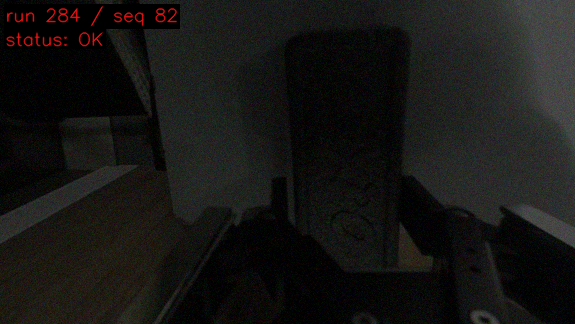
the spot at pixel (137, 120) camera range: 1.21 m.
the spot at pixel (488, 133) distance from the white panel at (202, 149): 0.15 m.
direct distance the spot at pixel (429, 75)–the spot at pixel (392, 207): 0.07 m.
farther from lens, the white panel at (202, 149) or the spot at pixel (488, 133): The white panel at (202, 149).
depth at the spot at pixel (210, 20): 0.17 m.
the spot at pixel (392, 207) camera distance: 0.16 m.
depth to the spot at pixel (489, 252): 0.10 m.
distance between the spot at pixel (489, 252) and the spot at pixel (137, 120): 1.28 m.
